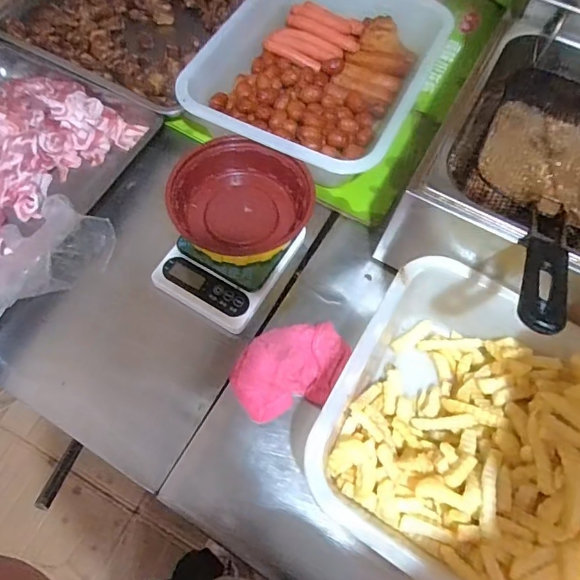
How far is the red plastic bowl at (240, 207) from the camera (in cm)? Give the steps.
Endpoints: (164, 199), (315, 199)
True size ≈ 19.4 cm
Apparent size = 315 − 164 = 151 px
Focal length ≈ 460 px
Depth = focal length × true size / apparent size = 460 × 19.4 / 151 = 59.1 cm
